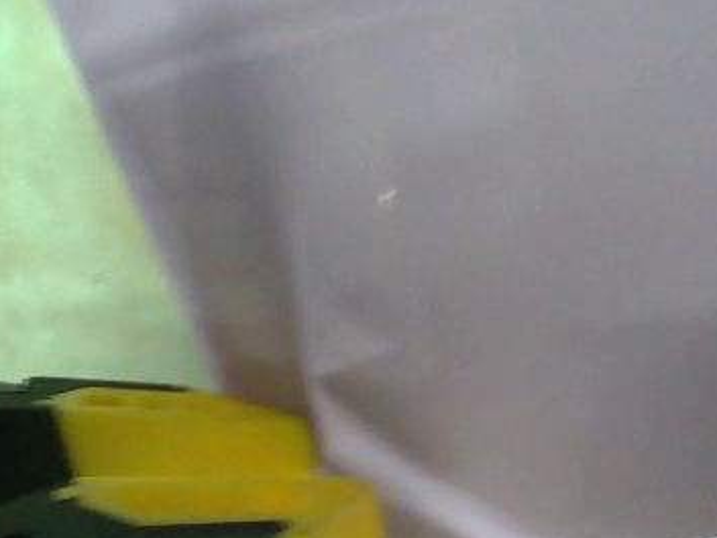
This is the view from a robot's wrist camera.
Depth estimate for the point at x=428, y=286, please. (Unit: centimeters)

17.9 centimeters

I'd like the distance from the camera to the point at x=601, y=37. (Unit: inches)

5.7 inches

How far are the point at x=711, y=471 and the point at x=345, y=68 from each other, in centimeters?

11.4 centimeters

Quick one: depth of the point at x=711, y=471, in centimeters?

15.0 centimeters

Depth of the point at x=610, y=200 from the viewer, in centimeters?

15.1 centimeters

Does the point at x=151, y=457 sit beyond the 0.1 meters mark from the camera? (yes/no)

yes

